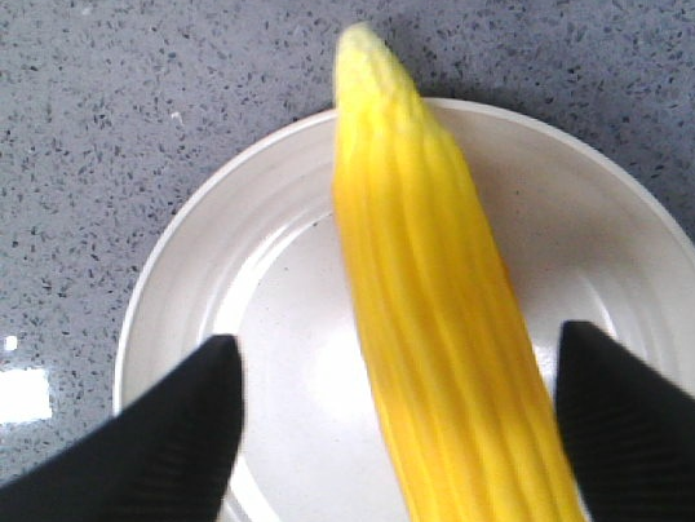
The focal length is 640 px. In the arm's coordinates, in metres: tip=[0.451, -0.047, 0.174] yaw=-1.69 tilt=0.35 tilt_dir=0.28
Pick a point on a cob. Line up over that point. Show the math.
Cob: at (460, 394)
Spot straight below the gripper: (413, 334)
Error right in the picture ≈ 0.011 m
Error up in the picture ≈ -0.011 m
Picture right, in the arm's axes = (cos(yaw), sin(yaw)) = (cos(-1.69), sin(-1.69)) = (-0.119, -0.993)
Picture up, in the arm's axes = (-sin(yaw), cos(yaw)) = (0.993, -0.119)
Move = error right × picture right + error up × picture up = 0.011 × (-0.119, -0.993) + (-0.011) × (0.993, -0.119) = (-0.012, -0.010) m
Target = tip + move = (0.451, -0.047) + (-0.012, -0.010) = (0.439, -0.057) m
Distance to move = √((-0.012)² + (-0.010)²) = 0.016 m
Lined up before moving (within 0.02 m)? 0.016 < 0.02, so yes
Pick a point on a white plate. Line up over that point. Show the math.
White plate: at (246, 265)
Spot straight below the gripper: (413, 334)
Error right in the picture ≈ -0.065 m
Error up in the picture ≈ 0.004 m
Picture right, in the arm's axes = (cos(yaw), sin(yaw)) = (cos(-1.69), sin(-1.69)) = (-0.119, -0.993)
Picture up, in the arm's axes = (-sin(yaw), cos(yaw)) = (0.993, -0.119)
Move = error right × picture right + error up × picture up = -0.065 × (-0.119, -0.993) + 0.004 × (0.993, -0.119) = (0.012, 0.064) m
Target = tip + move = (0.451, -0.047) + (0.012, 0.064) = (0.463, 0.017) m
Distance to move = √(0.012² + 0.064²) = 0.065 m
Lined up before moving (within 0.02 m)? 0.065 ≥ 0.02, so no
